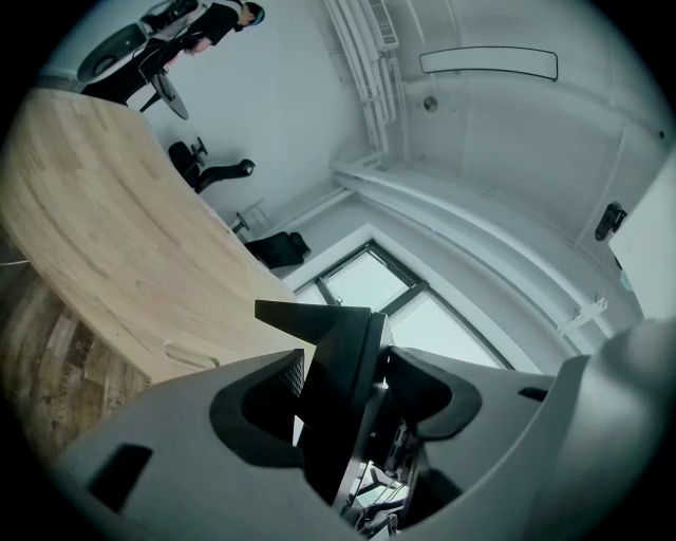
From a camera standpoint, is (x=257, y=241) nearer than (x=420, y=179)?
Yes

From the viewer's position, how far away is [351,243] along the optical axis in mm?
1974

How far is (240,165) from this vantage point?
4.993 ft

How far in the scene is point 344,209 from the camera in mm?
2266

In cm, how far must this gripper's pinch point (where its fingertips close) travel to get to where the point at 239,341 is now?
40.1

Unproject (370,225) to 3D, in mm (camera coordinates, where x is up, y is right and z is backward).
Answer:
(549, 339, -1891)

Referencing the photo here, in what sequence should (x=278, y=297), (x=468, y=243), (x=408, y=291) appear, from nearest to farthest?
(x=278, y=297)
(x=468, y=243)
(x=408, y=291)

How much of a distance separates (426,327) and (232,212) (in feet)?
9.02

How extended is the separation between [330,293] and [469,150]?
247.2cm

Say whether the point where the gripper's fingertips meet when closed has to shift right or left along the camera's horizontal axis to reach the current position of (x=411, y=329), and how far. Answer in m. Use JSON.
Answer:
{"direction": "right", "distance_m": 0.634}

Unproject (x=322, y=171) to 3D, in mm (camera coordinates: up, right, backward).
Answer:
(1541, -307, -2247)

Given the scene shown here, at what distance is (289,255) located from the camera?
1763 mm

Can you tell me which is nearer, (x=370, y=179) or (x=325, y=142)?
(x=370, y=179)

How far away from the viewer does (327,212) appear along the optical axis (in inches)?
92.41

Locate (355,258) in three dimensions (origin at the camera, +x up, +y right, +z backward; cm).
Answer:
(15.8, 16.9, -205.1)

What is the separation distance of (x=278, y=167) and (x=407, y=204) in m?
1.77

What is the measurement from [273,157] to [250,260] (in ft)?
5.96

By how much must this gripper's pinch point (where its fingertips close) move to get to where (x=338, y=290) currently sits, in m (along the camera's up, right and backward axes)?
(-0.180, -0.054, -1.775)

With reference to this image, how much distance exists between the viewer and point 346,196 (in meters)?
2.19

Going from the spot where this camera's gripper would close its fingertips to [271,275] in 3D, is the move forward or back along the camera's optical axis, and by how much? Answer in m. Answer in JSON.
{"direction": "forward", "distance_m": 0.873}

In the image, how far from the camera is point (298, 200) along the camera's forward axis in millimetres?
2352

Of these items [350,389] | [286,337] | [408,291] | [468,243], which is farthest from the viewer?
[408,291]

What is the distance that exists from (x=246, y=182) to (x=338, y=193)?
4.220 feet

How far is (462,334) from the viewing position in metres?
1.16

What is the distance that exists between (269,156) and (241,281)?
6.686 feet

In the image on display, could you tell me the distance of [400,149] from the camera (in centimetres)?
212.7
